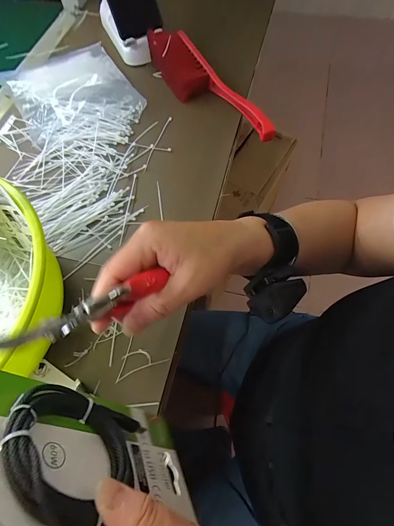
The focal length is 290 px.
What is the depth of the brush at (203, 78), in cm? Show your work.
Edge pixels: (151, 30), (261, 141)
Real size across the line of sight ≈ 26.5 cm
Size in pixels = √((261 − 151)² + (141 − 30)²) = 156 px
Distance = focal length × real size ÷ size in pixels = 290 × 26.5 ÷ 156 = 49.3 cm
